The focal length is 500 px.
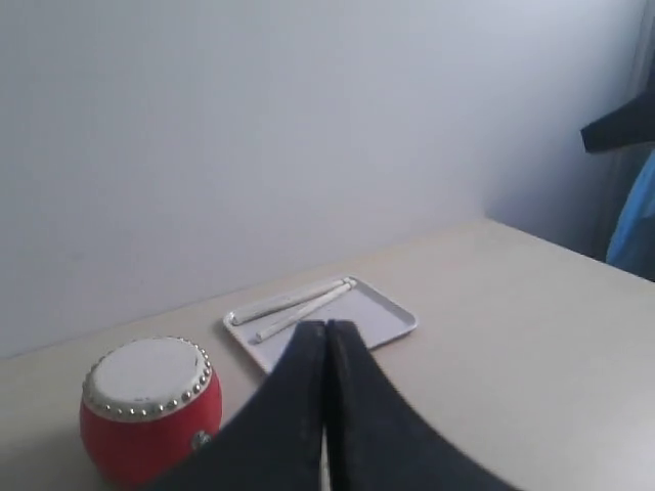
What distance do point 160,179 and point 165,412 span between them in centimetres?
33.6

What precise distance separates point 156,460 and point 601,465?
449 mm

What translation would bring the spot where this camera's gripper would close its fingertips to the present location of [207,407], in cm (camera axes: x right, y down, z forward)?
(-11.7, 14.9, 37.6)

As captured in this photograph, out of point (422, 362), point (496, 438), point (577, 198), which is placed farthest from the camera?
point (577, 198)

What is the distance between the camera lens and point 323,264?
92.0 centimetres

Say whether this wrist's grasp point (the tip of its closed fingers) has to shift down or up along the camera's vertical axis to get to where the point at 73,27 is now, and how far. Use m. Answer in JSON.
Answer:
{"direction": "up", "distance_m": 0.250}

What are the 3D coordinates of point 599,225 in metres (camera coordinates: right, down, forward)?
(0.781, 0.008, 1.452)

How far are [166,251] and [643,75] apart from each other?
1144 millimetres

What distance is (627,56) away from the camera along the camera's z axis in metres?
1.185

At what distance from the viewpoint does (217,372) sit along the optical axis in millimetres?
654

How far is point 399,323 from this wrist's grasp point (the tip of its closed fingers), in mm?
655

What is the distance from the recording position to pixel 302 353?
9.7 centimetres

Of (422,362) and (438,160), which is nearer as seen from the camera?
(422,362)

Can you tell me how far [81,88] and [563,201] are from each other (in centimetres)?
113.0

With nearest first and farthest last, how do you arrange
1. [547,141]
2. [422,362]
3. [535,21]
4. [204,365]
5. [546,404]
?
[204,365]
[546,404]
[422,362]
[535,21]
[547,141]

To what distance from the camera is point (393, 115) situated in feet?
2.856

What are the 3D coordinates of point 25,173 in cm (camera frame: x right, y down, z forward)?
(-35.4, -5.8, 59.9)

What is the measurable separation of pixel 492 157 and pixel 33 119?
836mm

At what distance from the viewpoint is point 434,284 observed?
867 millimetres

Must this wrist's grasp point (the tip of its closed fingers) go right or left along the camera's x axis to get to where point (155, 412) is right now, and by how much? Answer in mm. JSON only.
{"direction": "left", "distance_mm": 154}

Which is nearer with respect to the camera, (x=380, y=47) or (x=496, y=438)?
(x=496, y=438)

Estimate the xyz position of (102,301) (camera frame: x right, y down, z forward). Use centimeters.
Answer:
(-31.4, 11.1, 71.4)

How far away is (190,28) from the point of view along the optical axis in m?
0.634

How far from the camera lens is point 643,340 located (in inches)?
28.69

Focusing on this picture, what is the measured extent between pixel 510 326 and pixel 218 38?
580 mm

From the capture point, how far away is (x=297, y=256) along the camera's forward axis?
2.876 ft

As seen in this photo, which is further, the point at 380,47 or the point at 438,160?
the point at 438,160
